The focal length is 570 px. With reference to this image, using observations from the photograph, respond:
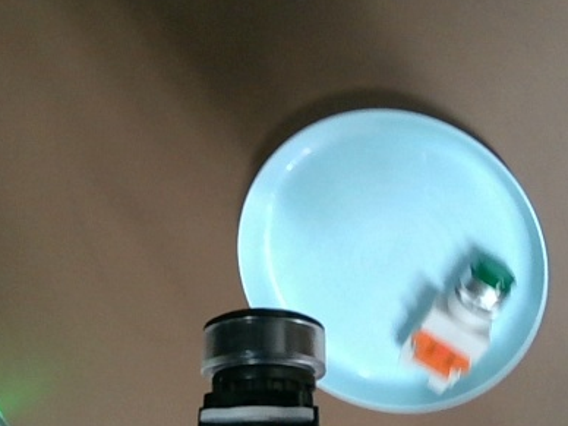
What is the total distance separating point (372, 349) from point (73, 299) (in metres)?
0.25

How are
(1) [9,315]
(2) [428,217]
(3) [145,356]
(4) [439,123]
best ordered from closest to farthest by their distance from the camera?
1. (4) [439,123]
2. (2) [428,217]
3. (3) [145,356]
4. (1) [9,315]

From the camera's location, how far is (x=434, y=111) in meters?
0.31

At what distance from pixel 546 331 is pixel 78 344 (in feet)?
1.19

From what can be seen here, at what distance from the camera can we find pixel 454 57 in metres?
0.30

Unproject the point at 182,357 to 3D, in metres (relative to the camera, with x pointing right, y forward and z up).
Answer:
(-0.078, 0.428, -0.111)

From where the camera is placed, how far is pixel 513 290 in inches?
12.09

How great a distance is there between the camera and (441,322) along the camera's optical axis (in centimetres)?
30.6

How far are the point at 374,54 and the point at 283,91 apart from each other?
5.8 centimetres

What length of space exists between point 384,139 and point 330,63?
2.07 inches

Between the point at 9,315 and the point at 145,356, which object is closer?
the point at 145,356

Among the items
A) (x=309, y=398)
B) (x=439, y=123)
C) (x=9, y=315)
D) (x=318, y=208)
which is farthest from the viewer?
(x=9, y=315)

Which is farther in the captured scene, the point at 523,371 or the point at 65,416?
the point at 65,416

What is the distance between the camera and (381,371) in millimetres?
357

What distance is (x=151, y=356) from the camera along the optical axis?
440 mm

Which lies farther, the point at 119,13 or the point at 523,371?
the point at 119,13

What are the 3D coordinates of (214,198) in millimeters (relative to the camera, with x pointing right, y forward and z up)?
(-46, 379, 9)

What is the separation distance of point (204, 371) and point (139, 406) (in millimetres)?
333

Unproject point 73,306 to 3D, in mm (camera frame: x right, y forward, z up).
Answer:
(-171, 461, -77)

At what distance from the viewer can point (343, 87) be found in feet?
1.07

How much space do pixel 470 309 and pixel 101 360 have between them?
0.31 m

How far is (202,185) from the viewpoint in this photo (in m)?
0.38

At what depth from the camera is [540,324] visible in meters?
0.31
